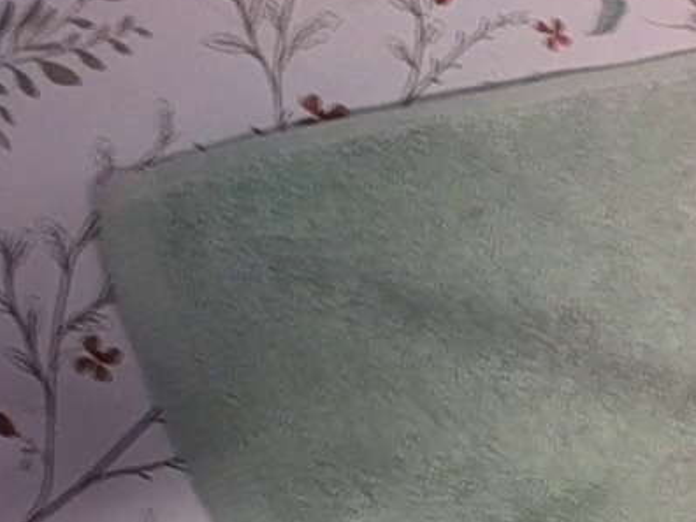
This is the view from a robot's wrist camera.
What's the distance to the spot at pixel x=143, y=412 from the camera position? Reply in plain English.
Somewhere near 14.4 cm.
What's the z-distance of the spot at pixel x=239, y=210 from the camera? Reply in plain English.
That's 15.4 cm.
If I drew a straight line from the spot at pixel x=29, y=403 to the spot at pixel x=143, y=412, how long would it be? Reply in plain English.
Roughly 3.2 cm.
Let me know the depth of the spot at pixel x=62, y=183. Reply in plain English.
The depth is 14.7 cm.
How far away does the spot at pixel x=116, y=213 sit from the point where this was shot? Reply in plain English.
Its depth is about 14.9 cm.
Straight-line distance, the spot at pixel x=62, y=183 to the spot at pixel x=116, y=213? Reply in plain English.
That's roughly 1.8 cm.
